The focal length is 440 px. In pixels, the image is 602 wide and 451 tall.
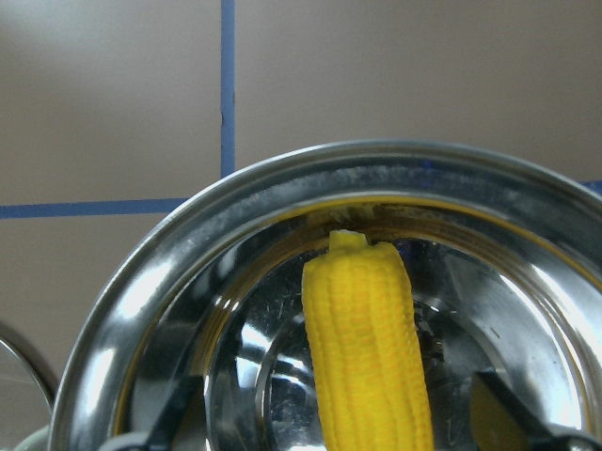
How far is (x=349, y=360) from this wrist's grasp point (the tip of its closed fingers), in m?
0.027

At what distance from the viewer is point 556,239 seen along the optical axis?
14.8cm

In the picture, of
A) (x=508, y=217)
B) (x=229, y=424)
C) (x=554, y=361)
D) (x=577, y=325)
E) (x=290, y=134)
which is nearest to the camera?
(x=508, y=217)

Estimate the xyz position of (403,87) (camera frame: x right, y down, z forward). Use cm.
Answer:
(6.5, -9.0, 28.1)

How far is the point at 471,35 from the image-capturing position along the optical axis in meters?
0.275

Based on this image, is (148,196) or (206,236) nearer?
(206,236)

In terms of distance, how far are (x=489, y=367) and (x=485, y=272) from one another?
0.181 ft

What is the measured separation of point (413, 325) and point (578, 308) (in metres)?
0.064

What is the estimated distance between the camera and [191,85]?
308 mm

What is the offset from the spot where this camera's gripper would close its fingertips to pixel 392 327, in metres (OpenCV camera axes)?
(0.026, -0.015, 0.025)

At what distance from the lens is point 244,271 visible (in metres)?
0.216

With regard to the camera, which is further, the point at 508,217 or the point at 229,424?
the point at 229,424

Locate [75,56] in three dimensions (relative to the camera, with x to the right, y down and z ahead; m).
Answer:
(-0.170, -0.128, 0.328)

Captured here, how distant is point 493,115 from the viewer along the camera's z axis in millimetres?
270

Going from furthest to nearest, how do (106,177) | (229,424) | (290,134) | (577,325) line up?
(106,177)
(290,134)
(229,424)
(577,325)

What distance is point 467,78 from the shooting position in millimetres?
274

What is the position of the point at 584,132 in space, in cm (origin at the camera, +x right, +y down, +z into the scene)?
(16.9, -5.7, 25.9)

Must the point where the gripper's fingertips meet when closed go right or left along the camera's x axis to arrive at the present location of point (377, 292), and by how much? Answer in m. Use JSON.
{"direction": "right", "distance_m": 0.020}

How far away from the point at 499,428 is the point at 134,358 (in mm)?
131

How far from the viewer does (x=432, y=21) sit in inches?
11.05

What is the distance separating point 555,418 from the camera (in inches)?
8.01

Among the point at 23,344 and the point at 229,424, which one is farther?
the point at 23,344

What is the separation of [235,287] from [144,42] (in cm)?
20.8

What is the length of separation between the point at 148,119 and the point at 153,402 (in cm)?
20.1

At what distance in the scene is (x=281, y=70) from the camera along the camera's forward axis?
0.297 metres

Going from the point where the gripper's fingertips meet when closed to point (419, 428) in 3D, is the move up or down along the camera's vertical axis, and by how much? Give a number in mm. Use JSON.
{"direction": "down", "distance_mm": 27}

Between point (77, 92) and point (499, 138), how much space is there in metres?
0.298
